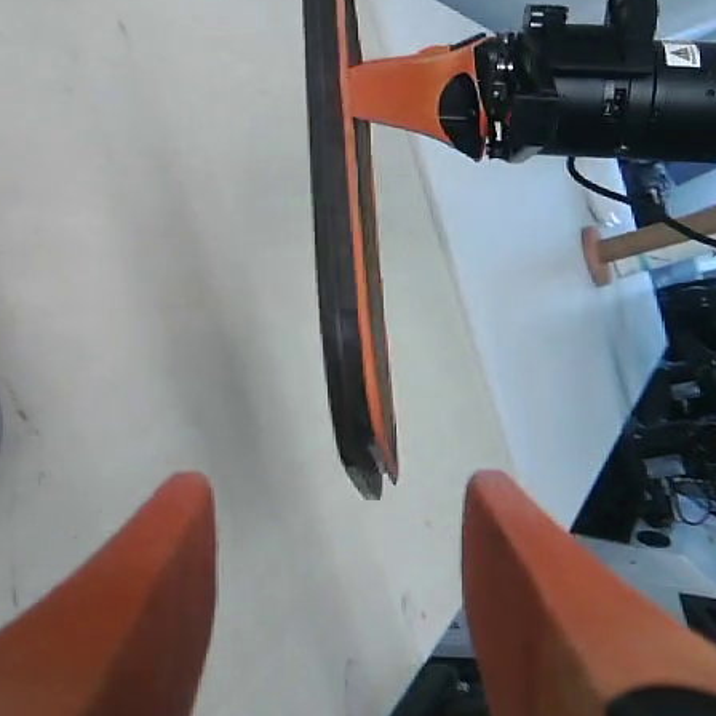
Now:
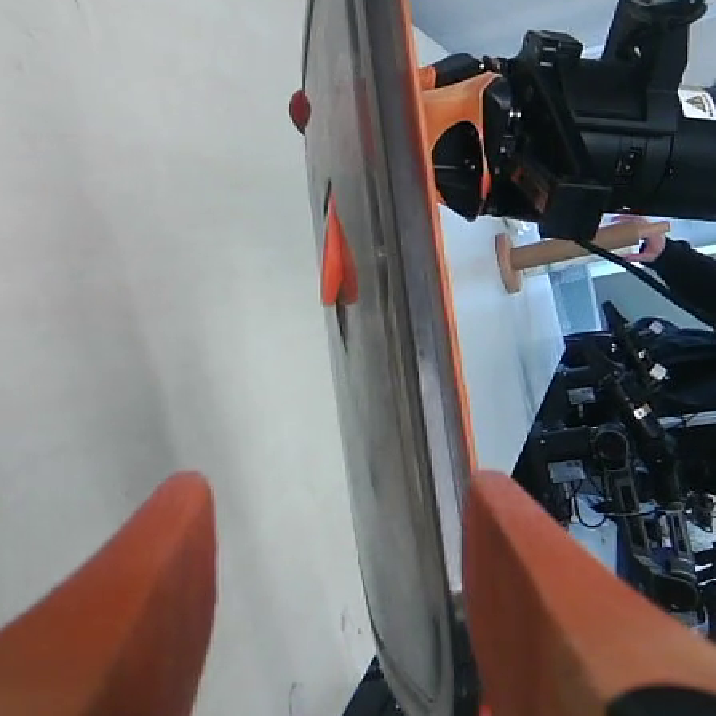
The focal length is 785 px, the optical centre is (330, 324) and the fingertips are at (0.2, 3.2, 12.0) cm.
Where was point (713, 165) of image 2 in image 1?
[697, 106]
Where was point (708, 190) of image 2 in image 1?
[701, 131]
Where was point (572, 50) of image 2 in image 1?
[560, 14]
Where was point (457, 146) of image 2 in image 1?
[460, 96]
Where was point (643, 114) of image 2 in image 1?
[622, 62]
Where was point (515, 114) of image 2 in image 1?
[507, 66]
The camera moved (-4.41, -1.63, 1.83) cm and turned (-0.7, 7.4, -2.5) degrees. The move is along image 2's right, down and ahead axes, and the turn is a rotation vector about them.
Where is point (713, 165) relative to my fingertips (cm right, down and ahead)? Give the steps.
Same point in image 1: (697, 106)
Lens distortion: small
With the camera's turn undone = (697, 106) rotated by (0.7, -7.4, 2.5) degrees = (590, 120)
Parallax in x = 590 - 713 = -123 px
Pixels from centre = 590 - 330 = 260 px
Depth = (focal length * move right - pixels from centre * move ahead) / parallax = (785 * (-4.41) - 260 * 1.83) / (-123) = (-3461.85 - 475.8) / (-123) = -3937.65 / (-123) = 32.0 cm
Right of the camera ~ 15.4 cm
Down from the camera ~ -6.4 cm
Offset = (right, down, depth) - fingertips = (15.4, -6.4, 32.0) - (0.2, 3.2, 12.0) = (15.2, -9.6, 20.0) cm
Between the fingers? no
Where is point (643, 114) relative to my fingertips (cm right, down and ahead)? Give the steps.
Same point in image 1: (622, 62)
Lens distortion: small
With the camera's turn undone = (622, 62) rotated by (0.7, -7.4, 2.5) degrees = (523, 72)
Parallax in x = 523 - 643 = -120 px
Pixels from centre = 523 - 330 = 193 px
Depth = (focal length * move right - pixels from centre * move ahead) / parallax = (785 * (-4.41) - 193 * 1.83) / (-120) = (-3461.85 - 353.19) / (-120) = -3815.04 / (-120) = 31.8 cm
Right of the camera ~ 12.5 cm
Down from the camera ~ -8.4 cm
Offset = (right, down, depth) - fingertips = (12.5, -8.4, 31.8) - (0.2, 3.2, 12.0) = (12.3, -11.6, 19.8) cm
Between the fingers? no
